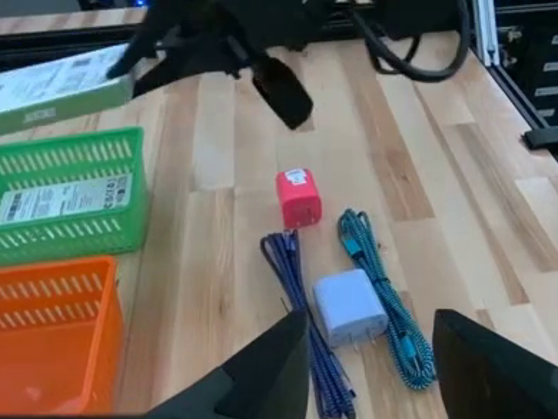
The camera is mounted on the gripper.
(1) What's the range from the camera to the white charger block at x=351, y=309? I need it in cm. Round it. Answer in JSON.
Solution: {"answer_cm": 32}
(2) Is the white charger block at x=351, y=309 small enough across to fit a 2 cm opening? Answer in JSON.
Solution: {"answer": false}
